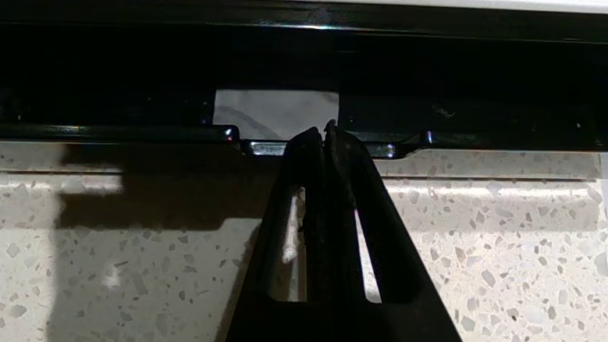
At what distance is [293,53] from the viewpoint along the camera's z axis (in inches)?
4.80

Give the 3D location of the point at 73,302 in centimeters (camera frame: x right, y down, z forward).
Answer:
(-7.0, 4.0, 15.2)

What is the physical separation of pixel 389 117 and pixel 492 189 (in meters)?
0.045

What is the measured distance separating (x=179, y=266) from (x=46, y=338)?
4.5 centimetres

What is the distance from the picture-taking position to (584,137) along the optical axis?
120mm

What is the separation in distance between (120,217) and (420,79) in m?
0.100

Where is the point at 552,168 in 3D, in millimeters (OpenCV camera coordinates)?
(68, -1, 143)

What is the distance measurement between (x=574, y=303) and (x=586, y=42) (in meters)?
0.094

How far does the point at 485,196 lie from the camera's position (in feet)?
0.564

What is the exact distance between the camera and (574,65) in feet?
0.418

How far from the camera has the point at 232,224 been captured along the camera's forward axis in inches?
6.36

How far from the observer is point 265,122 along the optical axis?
156mm

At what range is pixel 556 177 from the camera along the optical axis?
0.529ft

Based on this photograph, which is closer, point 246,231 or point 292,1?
point 292,1

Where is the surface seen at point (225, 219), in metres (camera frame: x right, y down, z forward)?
(-0.025, 0.015, 0.162)

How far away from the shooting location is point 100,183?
0.160 meters

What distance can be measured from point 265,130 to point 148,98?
0.124 ft

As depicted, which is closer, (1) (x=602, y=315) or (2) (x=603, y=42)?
(2) (x=603, y=42)

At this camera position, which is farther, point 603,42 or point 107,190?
point 107,190

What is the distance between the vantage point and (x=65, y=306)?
152 mm

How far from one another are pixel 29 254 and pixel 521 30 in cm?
14.9
